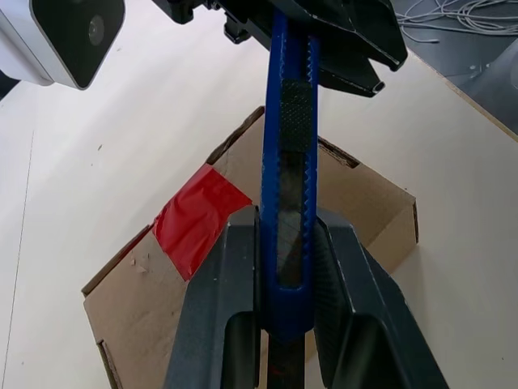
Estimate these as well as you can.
Q: How far should the jaws open to grab the blue cutter? Tell me briefly.
A: It's about 1.5 centimeters across.
Q: The blue cutter or the box, which one's closer? Tell me briefly.
A: The blue cutter sits closer.
